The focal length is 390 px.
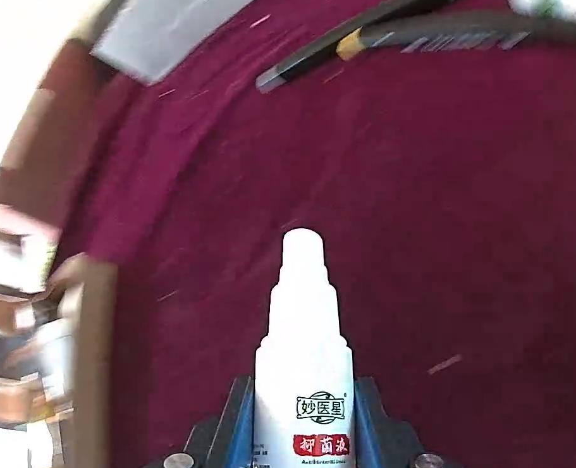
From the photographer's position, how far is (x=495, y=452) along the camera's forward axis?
3.87 inches

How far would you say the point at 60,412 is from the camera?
0.274 m

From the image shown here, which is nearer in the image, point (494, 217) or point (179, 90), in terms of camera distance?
point (494, 217)

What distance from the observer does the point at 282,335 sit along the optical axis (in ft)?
0.384

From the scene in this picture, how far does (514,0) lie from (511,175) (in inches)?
3.67

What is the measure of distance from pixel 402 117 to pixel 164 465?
0.172 metres

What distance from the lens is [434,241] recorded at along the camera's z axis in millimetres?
144

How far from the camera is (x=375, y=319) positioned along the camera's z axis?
15.0 cm

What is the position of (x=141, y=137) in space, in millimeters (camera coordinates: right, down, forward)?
(-171, -118, 430)

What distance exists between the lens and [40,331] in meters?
0.333

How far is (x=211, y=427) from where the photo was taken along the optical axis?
0.300 ft

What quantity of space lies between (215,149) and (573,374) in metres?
0.267

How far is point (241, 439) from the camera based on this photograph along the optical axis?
9.0cm

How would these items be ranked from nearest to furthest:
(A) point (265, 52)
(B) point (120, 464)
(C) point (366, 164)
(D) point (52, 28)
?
(C) point (366, 164) < (B) point (120, 464) < (A) point (265, 52) < (D) point (52, 28)

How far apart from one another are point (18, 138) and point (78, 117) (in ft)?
0.951

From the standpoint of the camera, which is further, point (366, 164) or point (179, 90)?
point (179, 90)

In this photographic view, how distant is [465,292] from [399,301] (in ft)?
0.089

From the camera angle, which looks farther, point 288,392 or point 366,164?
point 366,164

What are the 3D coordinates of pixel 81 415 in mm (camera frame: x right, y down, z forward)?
(-172, 142, 263)

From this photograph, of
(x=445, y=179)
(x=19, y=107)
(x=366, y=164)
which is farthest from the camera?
(x=19, y=107)

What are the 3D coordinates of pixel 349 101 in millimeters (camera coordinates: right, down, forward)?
(33, -74, 207)

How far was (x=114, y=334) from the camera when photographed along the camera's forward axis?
12.25 inches

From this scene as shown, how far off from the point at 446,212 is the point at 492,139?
3.8 cm
